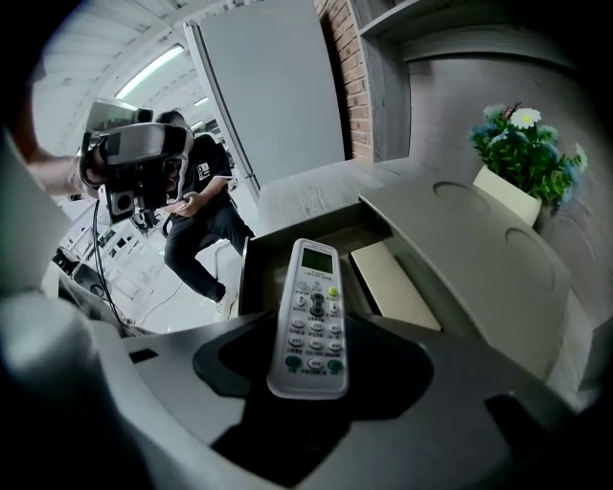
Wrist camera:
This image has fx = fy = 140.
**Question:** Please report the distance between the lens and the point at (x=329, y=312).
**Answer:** The point at (x=329, y=312) sits 9.8 centimeters from the camera.

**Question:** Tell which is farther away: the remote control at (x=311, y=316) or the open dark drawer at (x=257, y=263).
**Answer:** As for the remote control at (x=311, y=316) and the open dark drawer at (x=257, y=263), the farther away is the open dark drawer.

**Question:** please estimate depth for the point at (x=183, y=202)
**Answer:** Looking through the camera, the point at (x=183, y=202) is about 61.5 centimeters away.

